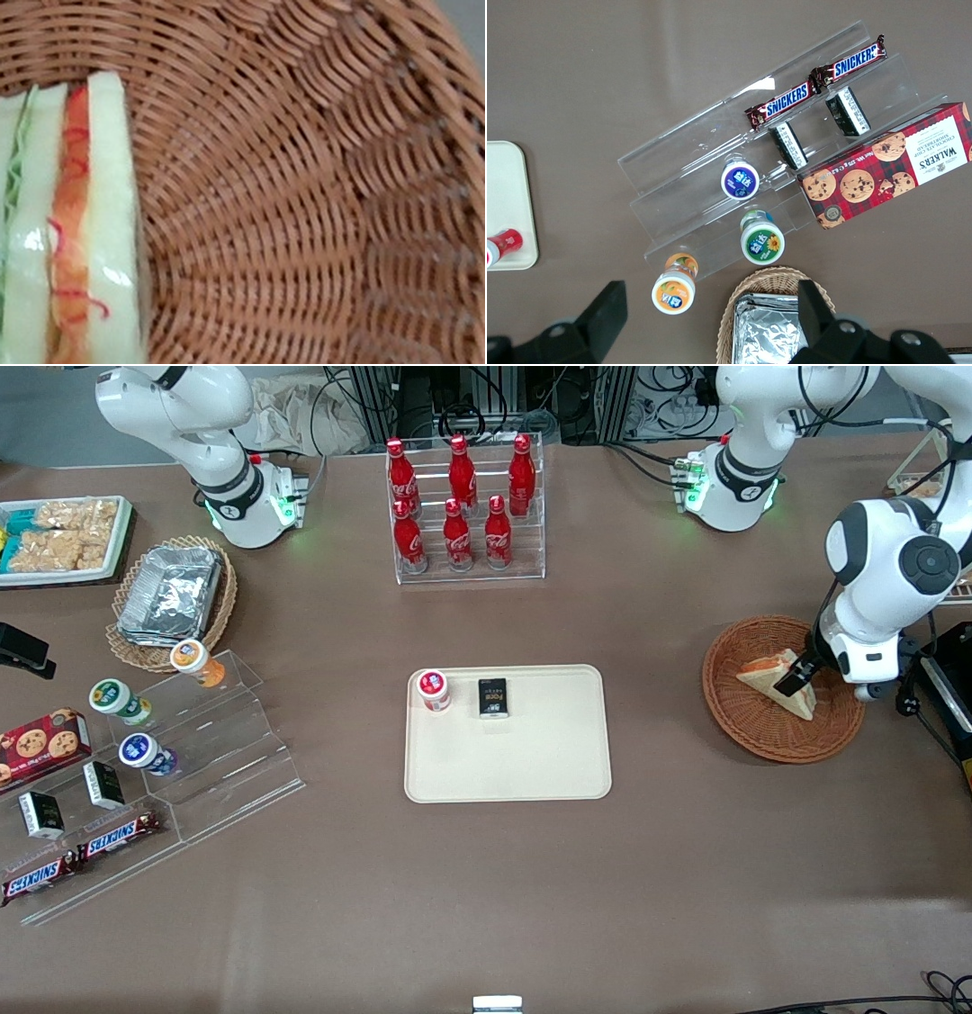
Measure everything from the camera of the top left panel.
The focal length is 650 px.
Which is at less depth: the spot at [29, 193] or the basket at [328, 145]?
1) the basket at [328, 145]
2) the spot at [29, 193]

2) the spot at [29, 193]

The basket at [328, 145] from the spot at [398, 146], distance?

3 cm

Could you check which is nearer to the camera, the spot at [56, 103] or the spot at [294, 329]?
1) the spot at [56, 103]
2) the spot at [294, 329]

1) the spot at [56, 103]

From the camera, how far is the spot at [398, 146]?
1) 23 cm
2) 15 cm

1) 23 cm

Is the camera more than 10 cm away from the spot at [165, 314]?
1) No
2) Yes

2) Yes

